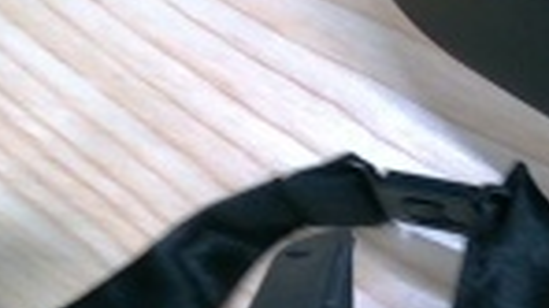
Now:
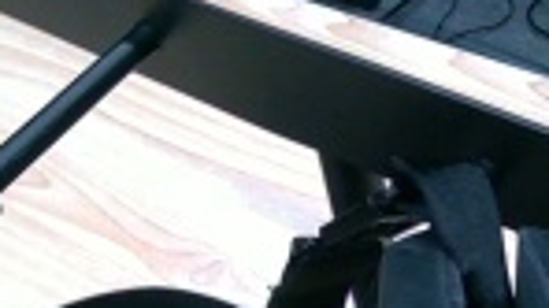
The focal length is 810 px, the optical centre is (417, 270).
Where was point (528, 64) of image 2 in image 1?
out of view
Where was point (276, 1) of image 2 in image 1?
out of view
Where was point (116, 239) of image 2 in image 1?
out of view
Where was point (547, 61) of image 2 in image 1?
out of view
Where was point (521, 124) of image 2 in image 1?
out of view
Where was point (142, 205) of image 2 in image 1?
out of view
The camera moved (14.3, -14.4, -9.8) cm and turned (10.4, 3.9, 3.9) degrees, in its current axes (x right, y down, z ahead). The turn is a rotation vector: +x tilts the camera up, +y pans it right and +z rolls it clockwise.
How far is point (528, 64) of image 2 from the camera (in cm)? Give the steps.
In image 1: out of view, so can't triangulate
Estimated depth ≈ 137.5 cm
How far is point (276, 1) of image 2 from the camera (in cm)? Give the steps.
In image 1: out of view, so can't triangulate
Estimated depth ≈ 46.1 cm
